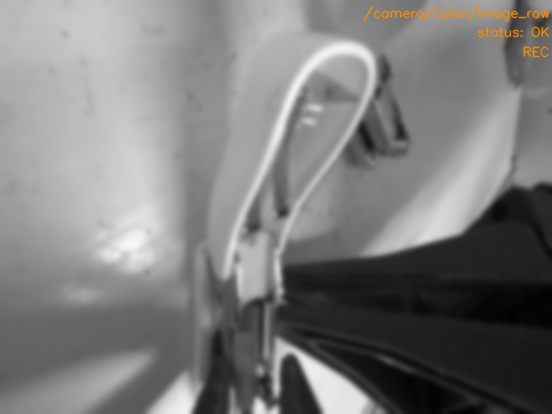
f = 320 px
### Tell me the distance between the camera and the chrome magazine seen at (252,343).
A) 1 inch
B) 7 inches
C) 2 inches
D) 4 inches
D

